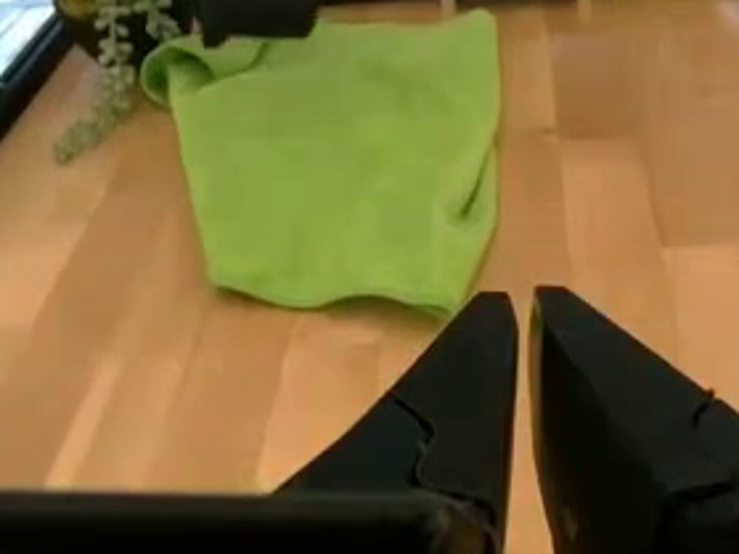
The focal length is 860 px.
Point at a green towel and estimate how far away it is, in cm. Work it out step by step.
Pixel: (340, 120)
Opposite edges: (188, 180), (497, 159)
Span in the image = sqrt((497 - 188)^2 + (180 - 159)^2) = 310 px
Physical span: about 18.0 cm
Depth = focal length * physical span / span in the image = 860 * 18.0 / 310 = 49.9 cm
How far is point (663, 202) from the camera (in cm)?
46.1
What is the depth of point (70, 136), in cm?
56.3
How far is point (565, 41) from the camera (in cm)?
60.2
